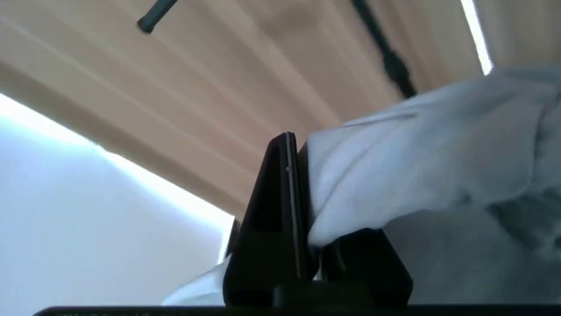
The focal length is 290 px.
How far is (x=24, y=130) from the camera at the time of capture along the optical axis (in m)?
0.994

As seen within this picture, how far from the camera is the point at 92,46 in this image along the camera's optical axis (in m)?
0.768

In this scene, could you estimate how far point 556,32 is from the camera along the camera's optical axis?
60.0 centimetres

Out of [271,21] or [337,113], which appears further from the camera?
[337,113]

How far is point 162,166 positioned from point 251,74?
71.3cm

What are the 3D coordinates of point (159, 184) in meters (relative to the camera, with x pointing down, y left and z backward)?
(0.129, 0.555, -1.339)

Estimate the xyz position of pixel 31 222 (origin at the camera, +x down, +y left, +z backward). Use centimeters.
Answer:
(22.8, 85.6, -98.3)

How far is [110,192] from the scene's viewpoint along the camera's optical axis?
1.192 m

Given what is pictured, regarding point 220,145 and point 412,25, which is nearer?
point 412,25

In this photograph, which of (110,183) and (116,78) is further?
(110,183)

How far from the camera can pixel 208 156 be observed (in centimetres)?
115.9

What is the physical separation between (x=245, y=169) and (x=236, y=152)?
12.9 centimetres

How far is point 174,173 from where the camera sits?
131.1 cm

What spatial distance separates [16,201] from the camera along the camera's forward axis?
95.8cm

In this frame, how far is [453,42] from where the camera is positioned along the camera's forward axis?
0.633 metres

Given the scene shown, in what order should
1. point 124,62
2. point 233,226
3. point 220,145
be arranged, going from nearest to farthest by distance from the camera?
point 124,62
point 220,145
point 233,226

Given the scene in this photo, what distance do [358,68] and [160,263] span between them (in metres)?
1.176

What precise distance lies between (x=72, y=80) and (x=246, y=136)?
574mm

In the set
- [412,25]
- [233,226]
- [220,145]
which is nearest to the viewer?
[412,25]

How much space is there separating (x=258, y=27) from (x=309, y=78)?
0.189m

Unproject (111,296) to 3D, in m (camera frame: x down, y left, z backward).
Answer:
(0.554, 0.658, -1.123)

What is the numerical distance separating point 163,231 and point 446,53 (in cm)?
128.8

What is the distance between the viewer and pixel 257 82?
79.4 centimetres
